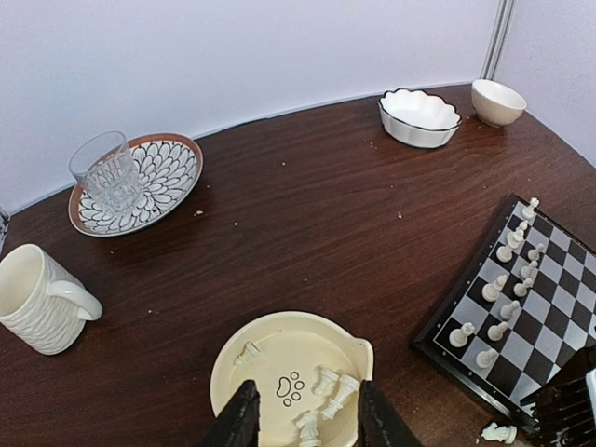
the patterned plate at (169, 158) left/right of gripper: left
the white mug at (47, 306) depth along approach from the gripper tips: 11 cm
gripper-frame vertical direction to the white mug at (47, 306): down
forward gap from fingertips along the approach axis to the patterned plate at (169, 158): 38 cm
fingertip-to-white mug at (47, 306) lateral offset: 26 cm to the left
